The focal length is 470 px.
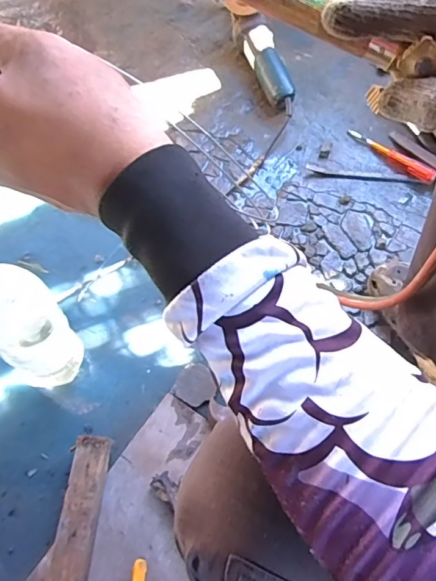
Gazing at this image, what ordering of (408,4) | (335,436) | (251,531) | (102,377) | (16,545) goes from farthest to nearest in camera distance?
1. (102,377)
2. (16,545)
3. (408,4)
4. (251,531)
5. (335,436)

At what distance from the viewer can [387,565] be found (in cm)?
16.5

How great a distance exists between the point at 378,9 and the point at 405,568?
286 mm

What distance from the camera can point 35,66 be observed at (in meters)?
0.208

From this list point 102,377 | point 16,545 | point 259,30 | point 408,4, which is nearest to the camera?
point 408,4

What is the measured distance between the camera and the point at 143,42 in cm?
109.3

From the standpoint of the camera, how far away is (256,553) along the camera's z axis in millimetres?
227

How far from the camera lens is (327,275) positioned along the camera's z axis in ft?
2.686

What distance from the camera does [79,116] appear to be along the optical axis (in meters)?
0.202

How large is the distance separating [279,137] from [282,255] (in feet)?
2.706

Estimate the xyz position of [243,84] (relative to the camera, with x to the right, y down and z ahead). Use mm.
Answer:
(57, -451, 1044)

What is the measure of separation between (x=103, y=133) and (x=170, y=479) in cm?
54.5

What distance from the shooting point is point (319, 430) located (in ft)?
0.592

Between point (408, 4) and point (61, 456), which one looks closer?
point (408, 4)

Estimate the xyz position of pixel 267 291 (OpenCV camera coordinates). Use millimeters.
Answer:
(20, 1, 194)

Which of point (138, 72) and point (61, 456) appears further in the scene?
point (138, 72)

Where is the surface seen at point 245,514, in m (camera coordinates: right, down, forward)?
(0.014, 0.112, 0.235)

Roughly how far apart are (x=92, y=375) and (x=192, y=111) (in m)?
0.581

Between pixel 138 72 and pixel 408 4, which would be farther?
pixel 138 72

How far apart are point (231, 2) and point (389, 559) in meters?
1.124

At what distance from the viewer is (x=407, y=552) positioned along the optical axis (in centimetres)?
16.4

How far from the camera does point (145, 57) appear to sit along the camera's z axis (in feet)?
3.526

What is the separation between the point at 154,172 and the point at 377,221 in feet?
2.479
